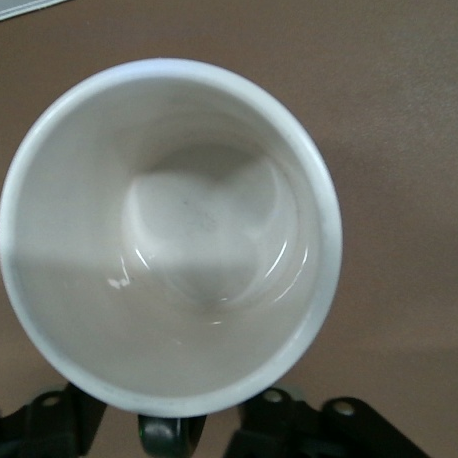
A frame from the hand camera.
Please report the distance between the lens and the white mug. -> 18.1 cm
If I want the jaws centered on the white mug vertically in the wrist view, how far up or down do I go? -> 5.4 cm up
L/R offset to the white mug from the tips? -> 0.2 cm to the left
